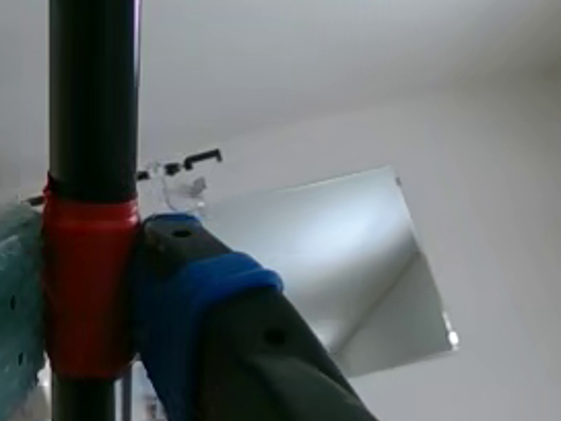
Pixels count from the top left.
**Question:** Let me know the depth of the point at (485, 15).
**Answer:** Approx. 212.0 cm

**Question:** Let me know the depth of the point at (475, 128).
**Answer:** Approx. 240.7 cm

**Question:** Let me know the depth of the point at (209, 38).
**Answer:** Approx. 191.2 cm

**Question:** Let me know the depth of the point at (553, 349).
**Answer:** Approx. 223.0 cm

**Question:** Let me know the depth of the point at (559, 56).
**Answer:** Approx. 240.9 cm

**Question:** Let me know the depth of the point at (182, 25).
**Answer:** Approx. 184.3 cm

